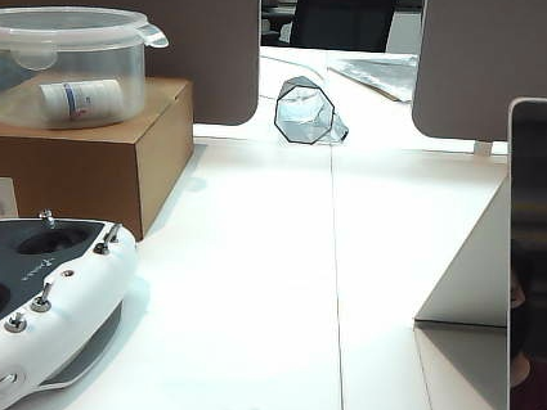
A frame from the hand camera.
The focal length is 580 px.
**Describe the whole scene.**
A bright white work surface stretches away from the camera, with a brown box holding a clear lidded container on the left and a controller in front of it. A clear faceted object with dark edges sits farther back, between two dark panels. Part of a dark, glossy panel with a light rim stands at the right edge.

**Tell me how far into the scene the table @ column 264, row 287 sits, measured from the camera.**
44.3cm

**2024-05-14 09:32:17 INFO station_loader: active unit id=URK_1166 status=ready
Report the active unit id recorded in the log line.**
The active unit id is URK_1166.

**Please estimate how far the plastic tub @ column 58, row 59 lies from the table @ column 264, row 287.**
24.2cm

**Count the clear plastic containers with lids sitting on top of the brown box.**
There is one clear lidded container on the box.

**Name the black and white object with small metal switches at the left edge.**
A remote controller

